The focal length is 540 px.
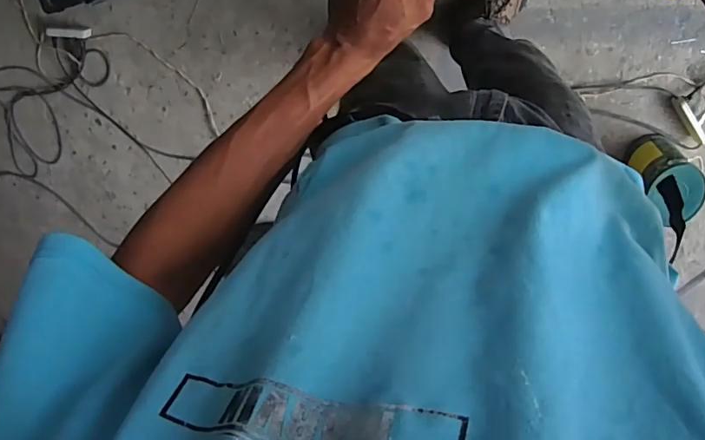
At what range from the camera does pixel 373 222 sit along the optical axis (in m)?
0.28

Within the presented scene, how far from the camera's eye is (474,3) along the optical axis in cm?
106.5

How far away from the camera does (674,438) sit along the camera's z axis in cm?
19.4

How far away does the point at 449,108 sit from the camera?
17.61 inches

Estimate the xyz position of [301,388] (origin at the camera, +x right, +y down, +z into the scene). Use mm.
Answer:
(-21, 68, 208)

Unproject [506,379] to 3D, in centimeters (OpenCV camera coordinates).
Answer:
(6.1, 6.7, 20.6)

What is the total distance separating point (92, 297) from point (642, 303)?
11.68 inches

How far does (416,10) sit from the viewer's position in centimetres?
37.8

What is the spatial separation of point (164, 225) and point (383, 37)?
0.693 ft

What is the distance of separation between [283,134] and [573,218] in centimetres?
21.0

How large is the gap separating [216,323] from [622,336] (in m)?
0.20

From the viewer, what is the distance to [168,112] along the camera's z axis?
1375mm

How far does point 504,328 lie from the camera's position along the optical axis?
227 millimetres

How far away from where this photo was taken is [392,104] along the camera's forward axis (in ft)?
1.57

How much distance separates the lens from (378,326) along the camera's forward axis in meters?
0.23

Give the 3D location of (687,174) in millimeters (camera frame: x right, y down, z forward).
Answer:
(757, -74, 1039)
